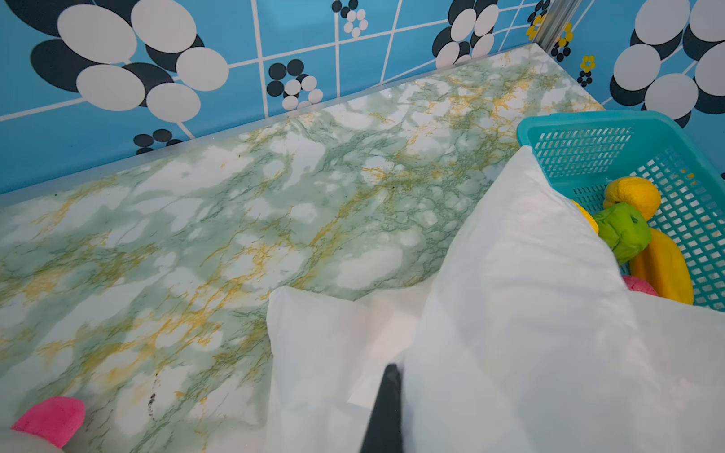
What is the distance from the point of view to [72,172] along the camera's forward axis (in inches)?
16.46

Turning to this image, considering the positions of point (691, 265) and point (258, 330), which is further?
point (691, 265)

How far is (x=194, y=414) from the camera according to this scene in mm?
301

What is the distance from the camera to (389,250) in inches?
14.77

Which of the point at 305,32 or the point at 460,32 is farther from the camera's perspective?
the point at 460,32

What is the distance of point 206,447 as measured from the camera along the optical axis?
0.955 feet

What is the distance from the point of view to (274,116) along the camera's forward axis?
1.577 feet

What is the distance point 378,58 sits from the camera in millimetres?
480

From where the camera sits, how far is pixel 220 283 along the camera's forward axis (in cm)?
35.0

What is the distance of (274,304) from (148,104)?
278 mm

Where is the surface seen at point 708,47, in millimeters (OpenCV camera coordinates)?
(554, -266, 403)

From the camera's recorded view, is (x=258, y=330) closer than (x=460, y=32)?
Yes

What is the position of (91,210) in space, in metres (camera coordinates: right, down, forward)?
(-0.298, -0.019, 0.376)

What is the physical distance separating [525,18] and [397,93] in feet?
1.096

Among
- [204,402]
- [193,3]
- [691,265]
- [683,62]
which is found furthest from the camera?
[683,62]

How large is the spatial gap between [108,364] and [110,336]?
24 mm

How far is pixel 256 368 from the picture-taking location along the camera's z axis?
31.7cm

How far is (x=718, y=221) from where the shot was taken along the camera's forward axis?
1.065 feet

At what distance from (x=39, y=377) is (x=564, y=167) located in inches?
24.38

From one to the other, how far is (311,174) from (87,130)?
255 mm

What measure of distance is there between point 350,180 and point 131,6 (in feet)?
0.891

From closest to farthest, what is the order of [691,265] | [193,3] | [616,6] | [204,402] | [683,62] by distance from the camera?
1. [204,402]
2. [193,3]
3. [691,265]
4. [683,62]
5. [616,6]

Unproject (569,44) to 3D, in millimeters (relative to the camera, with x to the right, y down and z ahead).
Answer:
(448, -368, 585)
